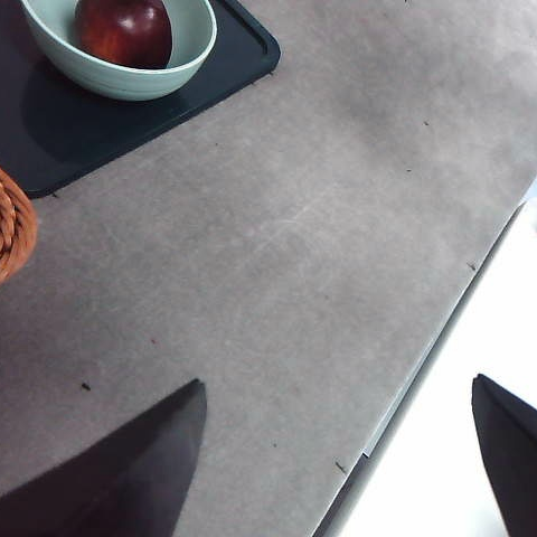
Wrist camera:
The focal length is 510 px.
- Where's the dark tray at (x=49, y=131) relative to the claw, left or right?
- left
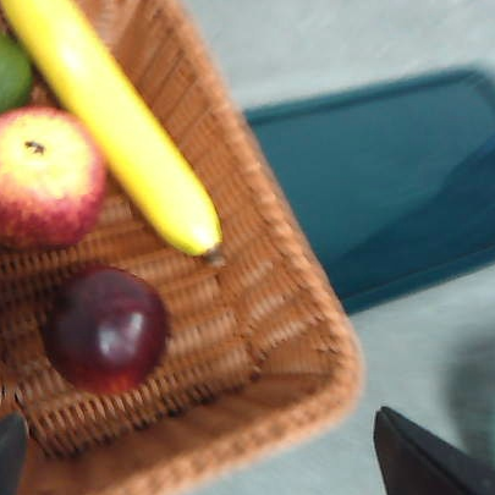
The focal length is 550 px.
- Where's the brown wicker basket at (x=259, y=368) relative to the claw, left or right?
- right
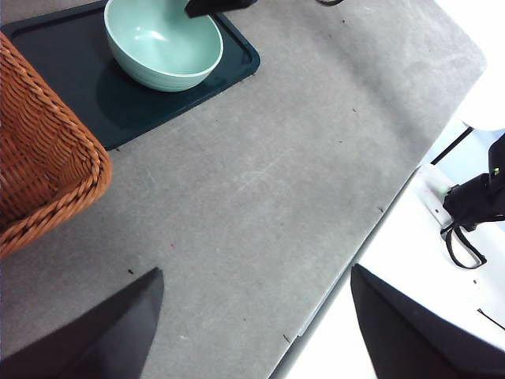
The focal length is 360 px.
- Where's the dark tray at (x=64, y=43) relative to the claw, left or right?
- left
